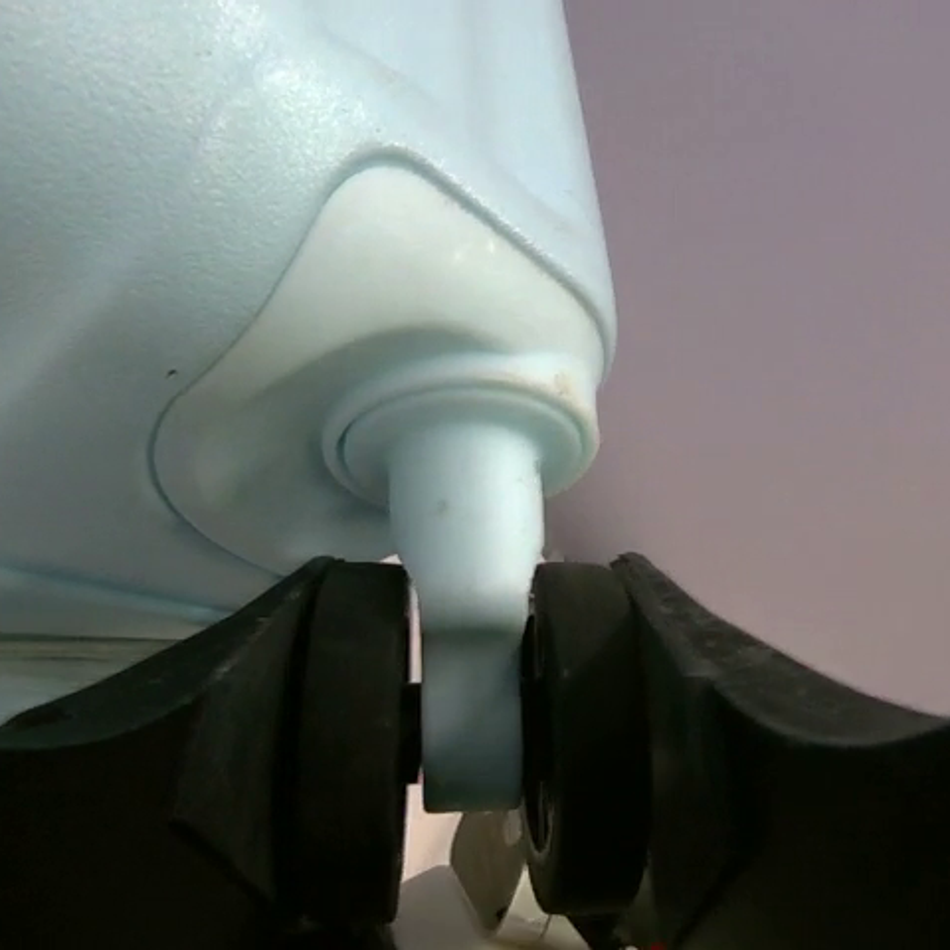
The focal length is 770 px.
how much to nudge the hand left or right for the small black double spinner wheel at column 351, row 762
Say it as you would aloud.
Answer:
Left by sixteen millimetres.
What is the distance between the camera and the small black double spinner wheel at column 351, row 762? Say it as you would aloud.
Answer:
Ninety-eight millimetres.
